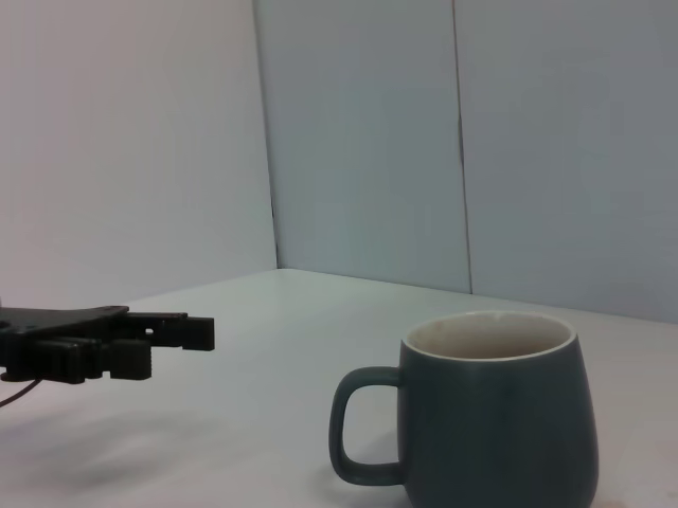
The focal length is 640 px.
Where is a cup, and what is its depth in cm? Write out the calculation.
Location: (498, 414)
Opposite edges: (332, 409), (592, 409)
Apparent size = 592 - 332 = 260 px
Actual size ≈ 11.8 cm
Depth = focal length * actual size / apparent size = 640 * 11.8 / 260 = 29.0 cm
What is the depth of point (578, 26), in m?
0.571
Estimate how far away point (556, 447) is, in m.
0.273
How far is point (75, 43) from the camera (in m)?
0.764
